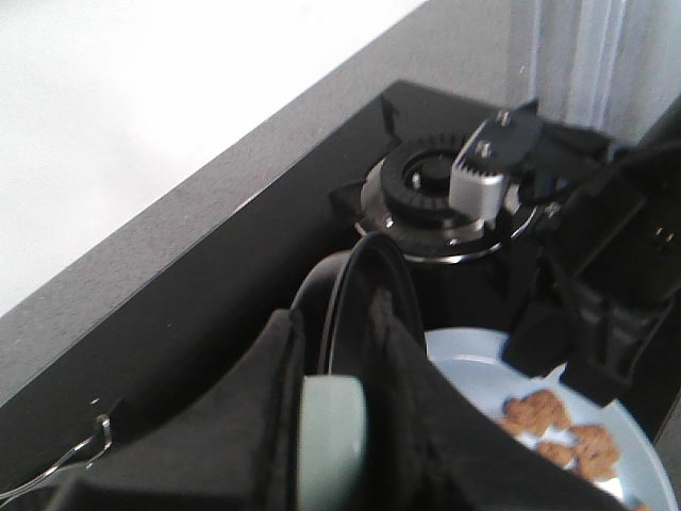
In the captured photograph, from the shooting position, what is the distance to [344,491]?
8.6 cm

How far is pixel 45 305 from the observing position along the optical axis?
1.686 ft

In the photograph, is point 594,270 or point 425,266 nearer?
point 594,270

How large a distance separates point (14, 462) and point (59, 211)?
22.9cm

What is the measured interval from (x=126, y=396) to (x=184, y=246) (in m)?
0.163

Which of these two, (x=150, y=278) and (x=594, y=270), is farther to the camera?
(x=150, y=278)

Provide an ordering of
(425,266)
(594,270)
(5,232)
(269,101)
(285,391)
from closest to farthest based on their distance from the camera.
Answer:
1. (285,391)
2. (594,270)
3. (425,266)
4. (5,232)
5. (269,101)

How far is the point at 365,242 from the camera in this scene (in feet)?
0.618

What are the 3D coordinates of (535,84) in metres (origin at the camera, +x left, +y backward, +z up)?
(-0.228, -0.616, 0.173)

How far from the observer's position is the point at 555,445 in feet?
1.014

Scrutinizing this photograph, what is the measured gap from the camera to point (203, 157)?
62.1 cm

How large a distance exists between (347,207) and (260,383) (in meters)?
0.391

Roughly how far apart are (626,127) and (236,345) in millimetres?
440

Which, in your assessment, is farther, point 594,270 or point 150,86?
point 150,86

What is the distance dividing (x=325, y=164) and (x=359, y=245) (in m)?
0.414

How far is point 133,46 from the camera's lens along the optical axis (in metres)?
0.501

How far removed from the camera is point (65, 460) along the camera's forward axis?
0.334 meters

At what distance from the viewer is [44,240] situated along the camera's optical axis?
0.515 metres

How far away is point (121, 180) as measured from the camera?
0.552 m

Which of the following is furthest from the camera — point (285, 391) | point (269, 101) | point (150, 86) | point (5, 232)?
point (269, 101)

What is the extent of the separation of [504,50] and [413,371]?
2.210 feet

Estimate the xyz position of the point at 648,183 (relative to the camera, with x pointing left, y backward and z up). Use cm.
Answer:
(-12.7, -21.8, 2.0)

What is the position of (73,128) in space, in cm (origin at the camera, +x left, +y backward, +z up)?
(25.0, -49.1, 9.7)
